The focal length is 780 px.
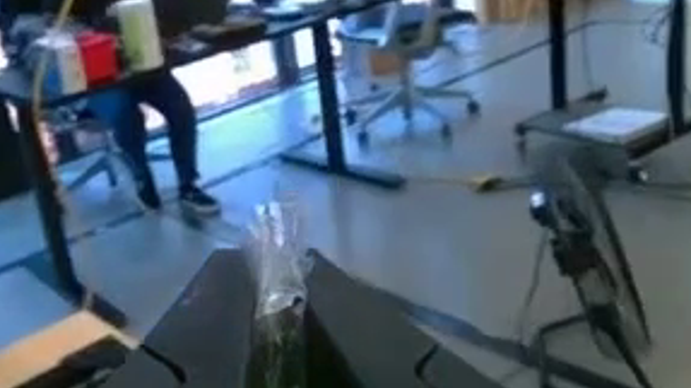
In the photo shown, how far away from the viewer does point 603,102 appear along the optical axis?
12.084 ft

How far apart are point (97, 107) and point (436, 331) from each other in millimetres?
1677

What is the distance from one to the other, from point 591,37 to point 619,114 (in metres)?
1.648

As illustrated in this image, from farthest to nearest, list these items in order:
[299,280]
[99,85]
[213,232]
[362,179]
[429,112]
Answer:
1. [429,112]
2. [362,179]
3. [213,232]
4. [99,85]
5. [299,280]

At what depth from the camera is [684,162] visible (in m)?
3.265

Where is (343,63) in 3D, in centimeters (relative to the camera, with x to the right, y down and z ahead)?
(-2.3, -69.4, 418.3)

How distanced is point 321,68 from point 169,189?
89.1 cm

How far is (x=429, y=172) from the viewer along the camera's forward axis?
136.53 inches

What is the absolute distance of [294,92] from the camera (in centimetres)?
463.6

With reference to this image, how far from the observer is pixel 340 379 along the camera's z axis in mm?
73

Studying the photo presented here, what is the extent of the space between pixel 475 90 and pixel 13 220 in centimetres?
257.4

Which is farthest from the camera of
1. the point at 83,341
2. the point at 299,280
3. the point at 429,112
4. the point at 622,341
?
the point at 429,112

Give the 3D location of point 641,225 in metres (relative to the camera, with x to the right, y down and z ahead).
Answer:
(0.984, 0.099, 2.888)

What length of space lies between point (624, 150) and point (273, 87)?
2.026 m

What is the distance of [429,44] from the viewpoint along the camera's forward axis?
3.708 meters

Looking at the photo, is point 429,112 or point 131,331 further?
point 429,112

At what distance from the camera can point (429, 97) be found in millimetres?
4126

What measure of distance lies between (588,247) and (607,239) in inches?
2.14

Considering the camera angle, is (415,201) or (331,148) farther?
(331,148)

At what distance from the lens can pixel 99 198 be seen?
139.77 inches

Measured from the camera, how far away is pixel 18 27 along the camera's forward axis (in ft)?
8.579

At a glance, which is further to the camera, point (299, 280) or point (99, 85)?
point (99, 85)

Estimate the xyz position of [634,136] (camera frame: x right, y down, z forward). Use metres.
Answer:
(1.073, -0.227, 3.194)
